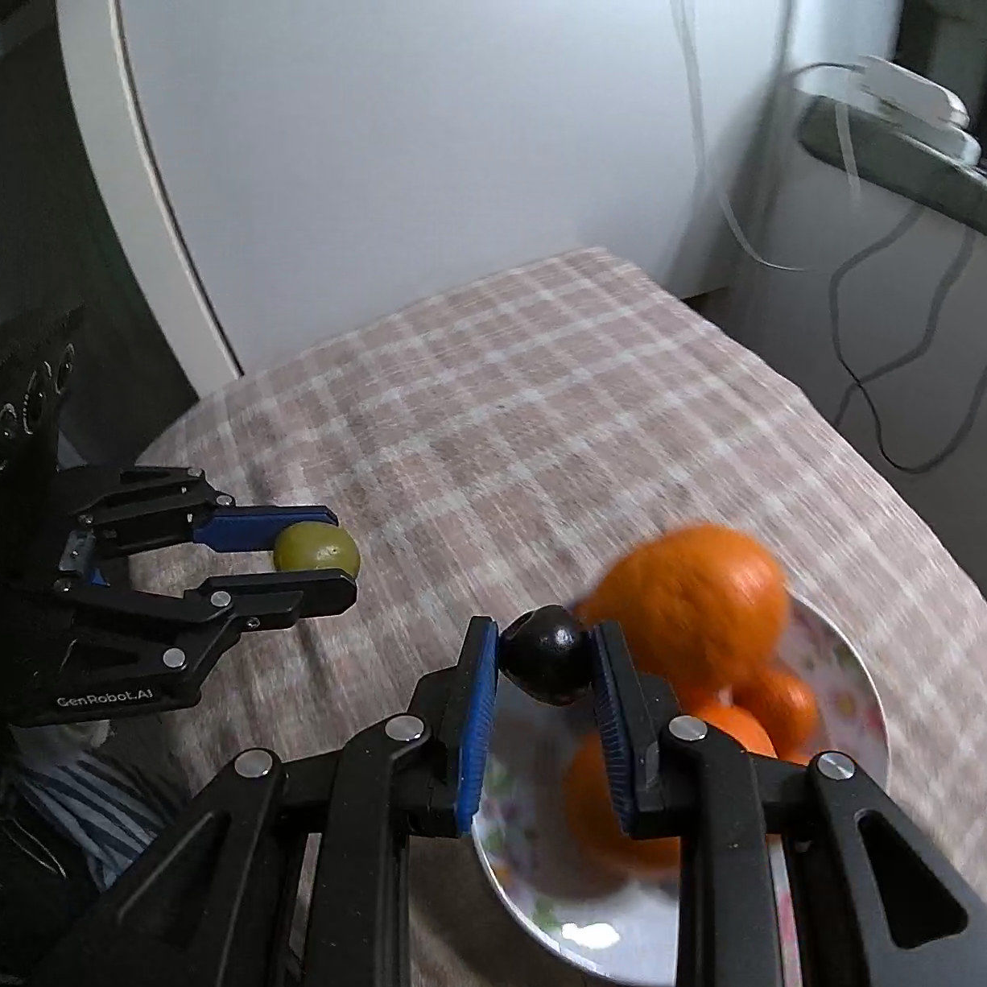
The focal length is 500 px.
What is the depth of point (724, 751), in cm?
7.1
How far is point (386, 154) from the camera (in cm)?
28.7
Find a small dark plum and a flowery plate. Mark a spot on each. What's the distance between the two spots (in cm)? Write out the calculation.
Small dark plum: at (546, 654), depth: about 11.3 cm
Flowery plate: at (853, 685), depth: about 17.8 cm
Offset across the image: about 14.6 cm
Depth offset = 17.8 - 11.3 = 6.5 cm
Total distance = sqrt(offset across the image^2 + depth offset^2) = sqrt(14.6^2 + 6.5^2) = 16.0 cm
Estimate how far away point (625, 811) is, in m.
0.068
